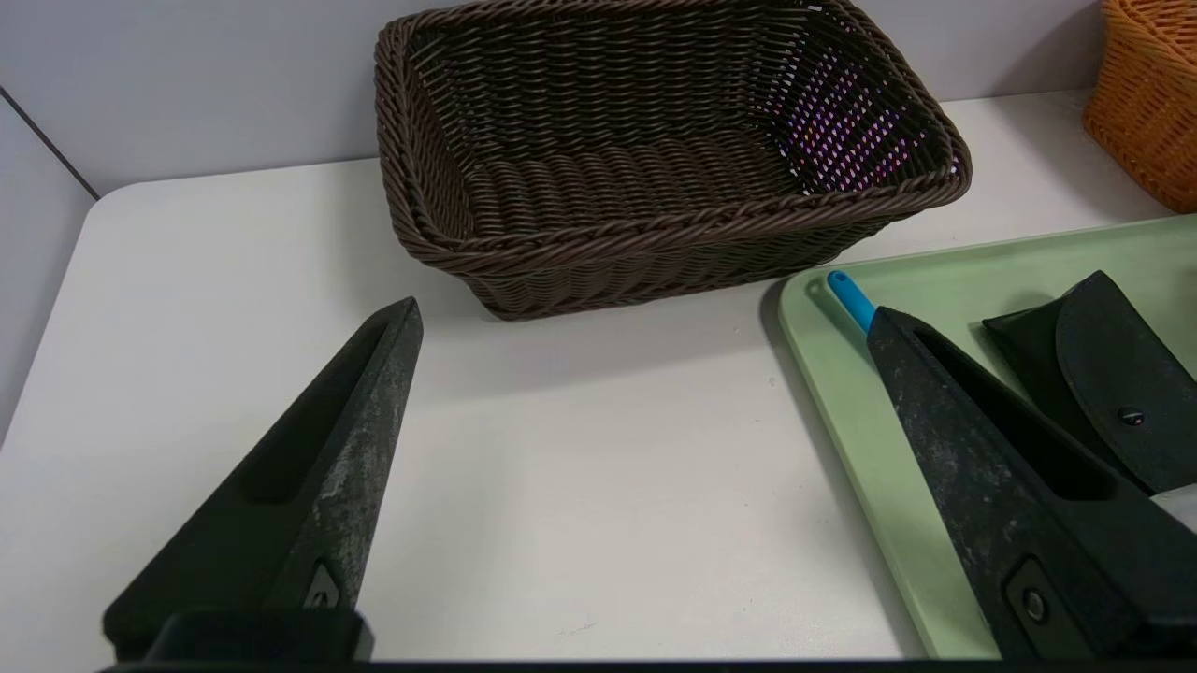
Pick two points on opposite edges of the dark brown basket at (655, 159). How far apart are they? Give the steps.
Physical span ≈ 29.7 cm
Opposite edges: (383, 178), (933, 98)
Span in the image = √((933 − 383)² + (178 − 98)²) = 556 px
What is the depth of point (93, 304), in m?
0.364
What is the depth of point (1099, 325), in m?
0.329
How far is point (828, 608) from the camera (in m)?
0.280
